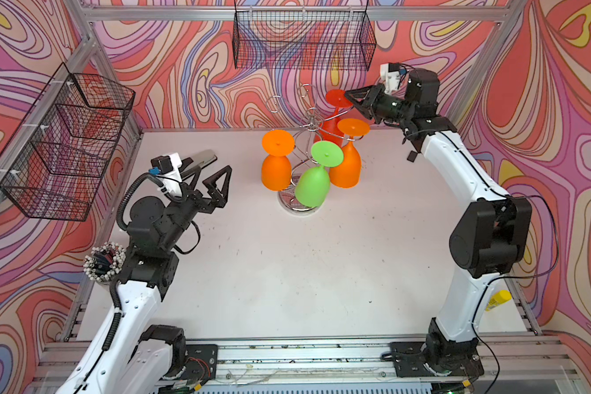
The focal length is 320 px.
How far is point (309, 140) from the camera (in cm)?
77.4
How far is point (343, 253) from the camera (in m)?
0.923
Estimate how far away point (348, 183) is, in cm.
86.4
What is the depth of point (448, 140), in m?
0.618
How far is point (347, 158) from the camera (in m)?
0.822
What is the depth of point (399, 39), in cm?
102.4
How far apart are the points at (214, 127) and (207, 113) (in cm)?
6.8
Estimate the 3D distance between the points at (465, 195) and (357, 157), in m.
0.312
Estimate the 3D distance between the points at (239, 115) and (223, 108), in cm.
6.5
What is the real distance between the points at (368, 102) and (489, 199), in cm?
33.6
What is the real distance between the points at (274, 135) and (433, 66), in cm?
67.6
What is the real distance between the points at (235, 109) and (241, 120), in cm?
5.5
